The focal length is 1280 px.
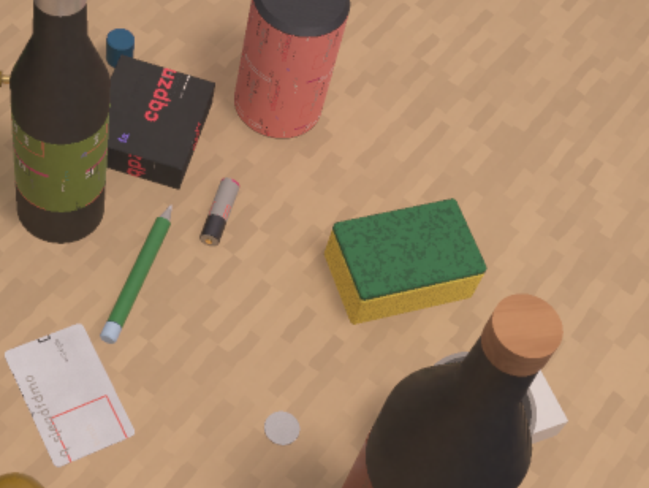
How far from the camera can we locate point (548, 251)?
928 millimetres

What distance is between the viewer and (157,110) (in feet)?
2.957

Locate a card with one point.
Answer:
(68, 395)

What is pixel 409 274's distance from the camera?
849 mm

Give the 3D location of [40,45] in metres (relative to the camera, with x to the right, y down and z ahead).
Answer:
(-0.160, -0.112, 0.715)

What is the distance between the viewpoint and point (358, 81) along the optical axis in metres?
0.980

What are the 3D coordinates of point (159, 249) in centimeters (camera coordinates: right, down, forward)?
(-11.2, 0.4, 86.6)

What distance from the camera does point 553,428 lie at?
83.4cm

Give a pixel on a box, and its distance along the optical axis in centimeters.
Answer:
(155, 121), 89.6 centimeters

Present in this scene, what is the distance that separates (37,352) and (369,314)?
22.0 centimetres

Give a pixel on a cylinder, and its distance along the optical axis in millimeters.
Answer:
[119, 45], 929 millimeters

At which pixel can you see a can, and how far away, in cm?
(290, 48), 84.9 cm

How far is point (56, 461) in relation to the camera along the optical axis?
0.782 meters

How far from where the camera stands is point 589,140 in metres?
0.988

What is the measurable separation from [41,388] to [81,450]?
4.9cm

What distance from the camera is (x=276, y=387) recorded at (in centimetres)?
83.5
